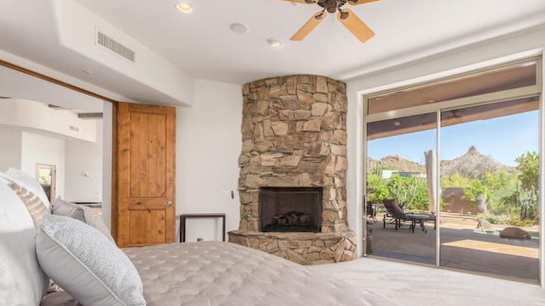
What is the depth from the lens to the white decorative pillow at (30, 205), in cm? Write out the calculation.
Edge pixels: (14, 182), (40, 223)
Physical size across the view ≈ 18.2 cm
Size in pixels = √((40 − 14)² + (223 − 182)²) = 49 px
Focal length ≈ 290 px
Distance = focal length × physical size ÷ size in pixels = 290 × 18.2 ÷ 49 = 107.7 cm
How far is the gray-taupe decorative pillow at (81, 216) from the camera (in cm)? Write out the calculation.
Edge pixels: (52, 210), (114, 240)
Physical size across the view ≈ 37.0 cm
Size in pixels = √((114 − 52)² + (240 − 210)²) = 69 px
Distance = focal length × physical size ÷ size in pixels = 290 × 37.0 ÷ 69 = 155.5 cm
